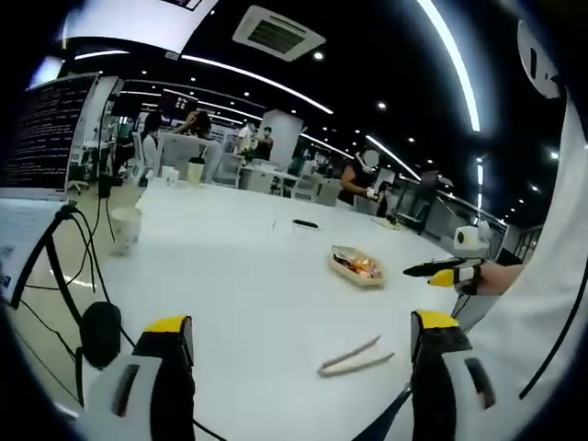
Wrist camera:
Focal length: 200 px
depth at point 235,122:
500 cm.
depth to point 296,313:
33 cm.
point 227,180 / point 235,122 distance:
335 cm.
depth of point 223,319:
26 cm.
